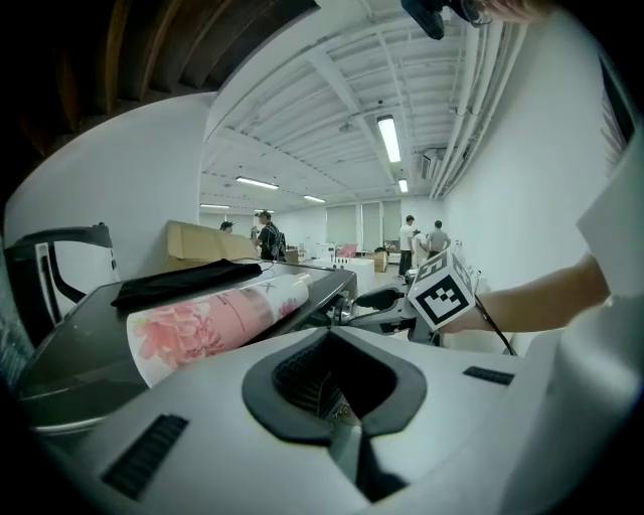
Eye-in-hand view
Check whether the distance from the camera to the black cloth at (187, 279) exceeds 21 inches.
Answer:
no
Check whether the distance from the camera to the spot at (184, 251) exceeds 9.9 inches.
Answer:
yes
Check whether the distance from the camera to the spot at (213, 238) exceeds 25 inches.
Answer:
yes
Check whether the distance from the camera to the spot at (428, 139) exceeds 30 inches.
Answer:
yes
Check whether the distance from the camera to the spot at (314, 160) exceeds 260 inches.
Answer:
no
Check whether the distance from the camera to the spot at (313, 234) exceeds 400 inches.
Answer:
no
